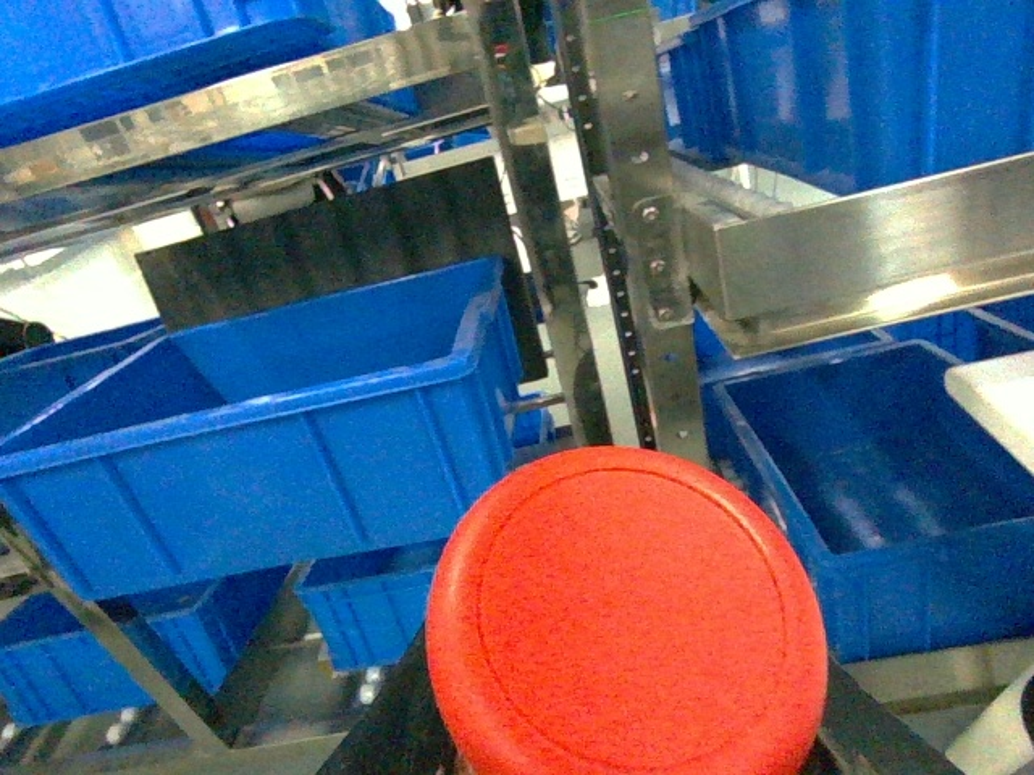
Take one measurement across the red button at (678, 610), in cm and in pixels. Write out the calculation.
Physical size ≈ 3.9 cm
Edges: (427, 610), (819, 610)
Apparent size = 819 − 427 = 392 px
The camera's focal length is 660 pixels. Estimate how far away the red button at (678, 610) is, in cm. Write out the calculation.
Distance = focal length × physical size ÷ apparent size = 660 × 3.9 ÷ 392 = 6.6 cm
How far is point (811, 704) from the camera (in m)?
0.061
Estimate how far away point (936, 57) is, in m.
0.380
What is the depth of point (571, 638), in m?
0.063
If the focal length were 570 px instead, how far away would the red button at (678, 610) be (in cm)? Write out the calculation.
Distance = focal length × physical size ÷ apparent size = 570 × 3.9 ÷ 392 = 5.7 cm
